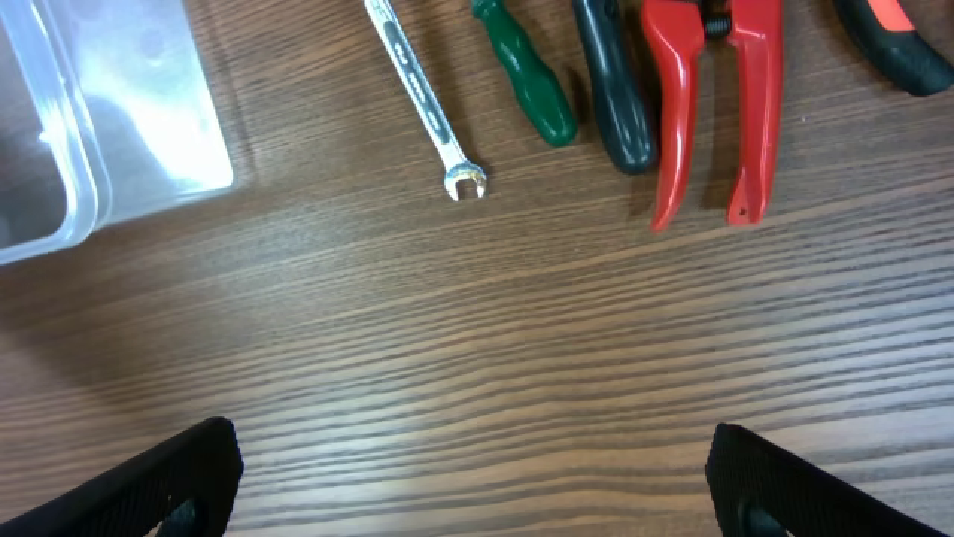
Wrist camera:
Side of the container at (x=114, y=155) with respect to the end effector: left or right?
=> Left, I think.
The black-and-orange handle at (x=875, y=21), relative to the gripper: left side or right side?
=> Easy: right.
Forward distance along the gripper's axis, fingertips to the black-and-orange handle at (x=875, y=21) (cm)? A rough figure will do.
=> 13 cm.
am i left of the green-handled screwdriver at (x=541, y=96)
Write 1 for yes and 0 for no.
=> 1
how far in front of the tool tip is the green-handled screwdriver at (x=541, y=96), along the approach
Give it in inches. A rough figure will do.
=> 6 in along the approach axis.
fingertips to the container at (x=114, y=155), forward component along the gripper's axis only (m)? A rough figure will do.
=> The container at (x=114, y=155): 0.19 m.
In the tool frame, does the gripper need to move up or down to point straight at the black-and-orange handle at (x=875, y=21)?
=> To aim directly at the black-and-orange handle at (x=875, y=21), the end effector must shift, in its own frame, up.
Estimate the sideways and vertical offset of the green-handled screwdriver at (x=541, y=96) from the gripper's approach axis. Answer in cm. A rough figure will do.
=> Shift 3 cm to the right and 5 cm up.
